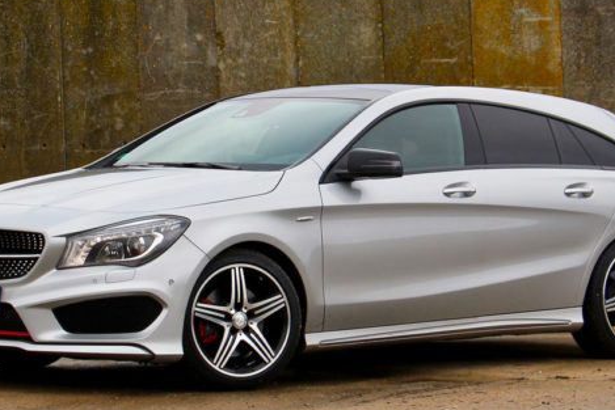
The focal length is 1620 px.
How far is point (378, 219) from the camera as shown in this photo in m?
7.96

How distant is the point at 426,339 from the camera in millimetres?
8257

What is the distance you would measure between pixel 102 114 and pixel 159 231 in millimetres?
7208

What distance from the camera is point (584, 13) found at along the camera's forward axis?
43.0 ft

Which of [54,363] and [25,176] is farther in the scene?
[25,176]

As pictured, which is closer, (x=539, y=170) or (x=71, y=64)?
(x=539, y=170)

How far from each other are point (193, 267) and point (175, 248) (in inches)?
4.7

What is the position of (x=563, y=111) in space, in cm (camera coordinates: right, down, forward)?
(146, -53, 931)

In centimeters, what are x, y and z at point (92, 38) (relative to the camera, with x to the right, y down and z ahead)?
(-190, -147, 1425)

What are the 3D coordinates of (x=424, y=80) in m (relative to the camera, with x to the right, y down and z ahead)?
(0.97, -1.03, 13.43)

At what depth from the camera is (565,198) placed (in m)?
8.83

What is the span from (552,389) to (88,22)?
25.4 ft

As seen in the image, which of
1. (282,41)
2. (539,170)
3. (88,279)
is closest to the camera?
(88,279)

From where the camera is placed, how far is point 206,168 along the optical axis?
26.1 ft

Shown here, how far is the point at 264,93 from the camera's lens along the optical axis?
9.03 metres

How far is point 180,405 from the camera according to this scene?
275 inches

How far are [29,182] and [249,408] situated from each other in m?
1.92

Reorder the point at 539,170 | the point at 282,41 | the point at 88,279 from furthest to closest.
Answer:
the point at 282,41 → the point at 539,170 → the point at 88,279

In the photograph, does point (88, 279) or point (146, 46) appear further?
point (146, 46)

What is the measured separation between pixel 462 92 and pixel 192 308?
7.90ft

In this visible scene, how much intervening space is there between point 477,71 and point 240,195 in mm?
6229

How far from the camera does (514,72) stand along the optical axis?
43.5 ft

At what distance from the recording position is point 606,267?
8.97m
